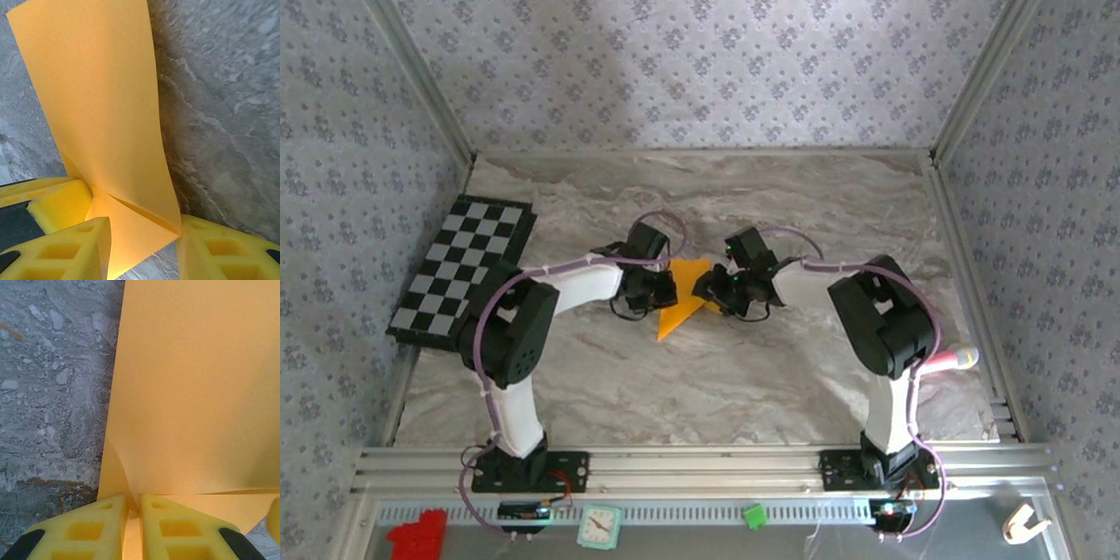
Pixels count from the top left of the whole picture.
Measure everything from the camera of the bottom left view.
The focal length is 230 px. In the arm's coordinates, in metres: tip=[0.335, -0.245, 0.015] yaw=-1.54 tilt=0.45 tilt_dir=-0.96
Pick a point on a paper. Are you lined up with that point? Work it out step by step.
Paper: pixel (206, 397)
Going straight down, the gripper lands at: (130, 506)
Error right in the image ≈ 0.030 m
Error up in the image ≈ 0.044 m
Image right, in the arm's axes = (cos(yaw), sin(yaw)) = (cos(-1.54), sin(-1.54)) = (0.031, -1.000)
Image up, in the arm's axes = (-sin(yaw), cos(yaw)) = (1.000, 0.031)
Move = error right × image right + error up × image up = 0.030 × (0.031, -1.000) + 0.044 × (1.000, 0.031) = (0.045, -0.029) m
New position = tip + move = (0.335, -0.245) + (0.045, -0.029) = (0.380, -0.274) m
Distance to move = √(0.045² + (-0.029)²) = 0.054 m
Lined up (within 0.02 m)? 0.054 ≥ 0.02, so no
